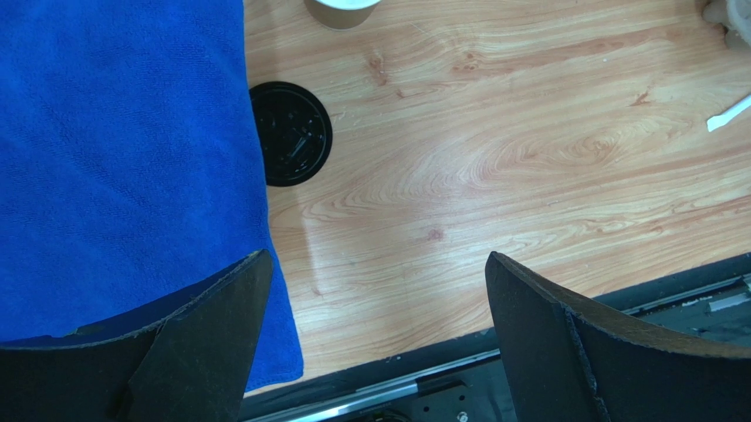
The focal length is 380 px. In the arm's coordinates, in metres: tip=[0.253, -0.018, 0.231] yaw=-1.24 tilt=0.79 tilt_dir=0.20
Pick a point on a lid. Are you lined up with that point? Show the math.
Lid: pixel (295, 135)
Going straight down, the gripper lands at: (349, 211)
Gap right in the image ≈ -0.050 m
Gap up in the image ≈ 0.071 m
Image right, in the arm's axes = (cos(yaw), sin(yaw)) = (cos(-1.24), sin(-1.24)) = (0.325, -0.946)
Image up, in the arm's axes = (-sin(yaw), cos(yaw)) = (0.946, 0.325)
Move = gap right * image right + gap up * image up = -0.050 * (0.325, -0.946) + 0.071 * (0.946, 0.325) = (0.051, 0.070) m
Target = tip + move = (0.253, -0.018) + (0.051, 0.070) = (0.304, 0.052) m
Distance to move = sqrt(0.051^2 + 0.070^2) = 0.087 m
Lined up (within 0.02 m)? 0.087 >= 0.02, so no
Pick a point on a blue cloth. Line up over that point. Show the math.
Blue cloth: pixel (124, 157)
Going straight down, the gripper lands at: (349, 211)
Gap right in the image ≈ -0.147 m
Gap up in the image ≈ 0.044 m
Image right, in the arm's axes = (cos(yaw), sin(yaw)) = (cos(-1.24), sin(-1.24)) = (0.325, -0.946)
Image up, in the arm's axes = (-sin(yaw), cos(yaw)) = (0.946, 0.325)
Move = gap right * image right + gap up * image up = -0.147 * (0.325, -0.946) + 0.044 * (0.946, 0.325) = (-0.006, 0.153) m
Target = tip + move = (0.253, -0.018) + (-0.006, 0.153) = (0.247, 0.135) m
Distance to move = sqrt((-0.006)^2 + 0.153^2) = 0.153 m
Lined up before moving (within 0.02 m)? 0.153 >= 0.02, so no
